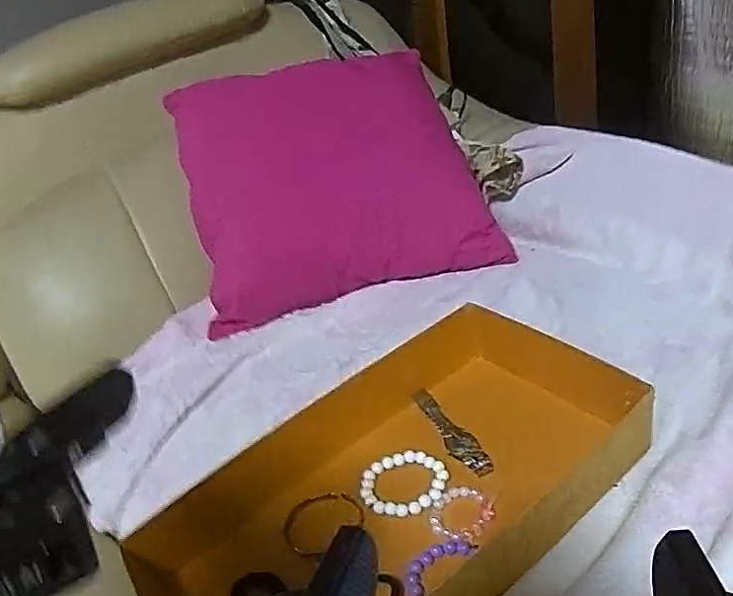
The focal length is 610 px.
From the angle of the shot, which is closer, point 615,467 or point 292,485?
point 615,467

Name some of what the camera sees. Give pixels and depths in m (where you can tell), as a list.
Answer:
- box (599, 405): 0.441 m
- pink bead bracelet (466, 515)
- watch (456, 436): 0.464 m
- white bracelet (406, 485)

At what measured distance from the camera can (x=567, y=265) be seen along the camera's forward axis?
0.713 m

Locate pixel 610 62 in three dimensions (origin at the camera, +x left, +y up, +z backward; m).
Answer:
(-0.443, 0.471, -1.044)

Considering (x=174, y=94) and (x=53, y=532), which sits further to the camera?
(x=174, y=94)

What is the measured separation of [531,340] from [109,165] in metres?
0.662

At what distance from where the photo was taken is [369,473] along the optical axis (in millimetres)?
458

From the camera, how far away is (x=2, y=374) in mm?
836

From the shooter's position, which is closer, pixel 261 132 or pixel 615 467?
pixel 615 467

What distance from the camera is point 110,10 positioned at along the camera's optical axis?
873 millimetres

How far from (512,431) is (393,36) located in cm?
99.5

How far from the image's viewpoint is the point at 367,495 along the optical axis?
0.436 meters

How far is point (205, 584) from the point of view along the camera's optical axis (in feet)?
1.341

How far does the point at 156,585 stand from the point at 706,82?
1.213 m

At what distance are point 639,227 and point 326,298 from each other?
410mm

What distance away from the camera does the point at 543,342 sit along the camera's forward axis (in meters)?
0.467

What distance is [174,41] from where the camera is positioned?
91.2cm

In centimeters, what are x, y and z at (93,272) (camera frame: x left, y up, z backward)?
(36.7, 4.2, -75.1)
